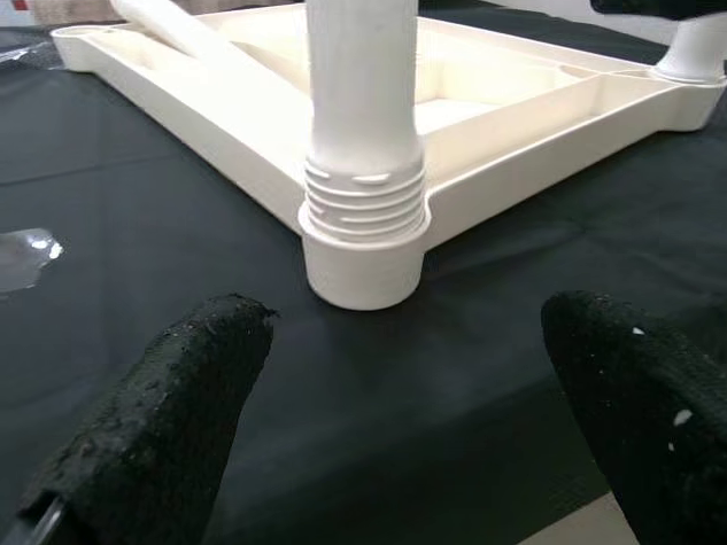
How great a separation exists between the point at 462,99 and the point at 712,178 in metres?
0.21

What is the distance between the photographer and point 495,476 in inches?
7.54

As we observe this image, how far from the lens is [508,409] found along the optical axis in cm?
18.0

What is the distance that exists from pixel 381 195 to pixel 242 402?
111mm

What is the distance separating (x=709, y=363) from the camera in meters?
0.07

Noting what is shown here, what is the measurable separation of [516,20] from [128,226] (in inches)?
28.66

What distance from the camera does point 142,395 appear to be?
0.06 m

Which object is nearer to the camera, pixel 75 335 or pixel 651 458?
pixel 651 458

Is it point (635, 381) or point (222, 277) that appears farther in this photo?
point (222, 277)

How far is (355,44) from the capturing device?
0.15 meters

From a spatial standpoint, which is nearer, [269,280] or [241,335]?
[241,335]

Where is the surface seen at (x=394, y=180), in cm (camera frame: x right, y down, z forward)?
(1.2, -3.5, 18.1)

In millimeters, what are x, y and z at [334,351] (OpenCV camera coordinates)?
(-12, 33, 194)

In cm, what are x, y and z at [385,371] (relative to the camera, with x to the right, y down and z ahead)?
(0.9, 4.0, 18.8)

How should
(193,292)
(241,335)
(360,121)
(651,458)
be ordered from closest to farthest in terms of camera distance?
1. (651,458)
2. (241,335)
3. (360,121)
4. (193,292)

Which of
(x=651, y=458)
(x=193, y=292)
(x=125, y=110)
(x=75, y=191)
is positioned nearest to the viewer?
(x=651, y=458)

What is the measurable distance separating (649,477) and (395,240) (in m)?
0.14

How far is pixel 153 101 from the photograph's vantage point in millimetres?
380

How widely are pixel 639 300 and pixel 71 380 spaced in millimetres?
248

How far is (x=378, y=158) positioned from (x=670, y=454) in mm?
136

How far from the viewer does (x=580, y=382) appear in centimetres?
8.7

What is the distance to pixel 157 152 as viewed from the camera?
1.131 feet

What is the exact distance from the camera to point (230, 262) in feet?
0.78
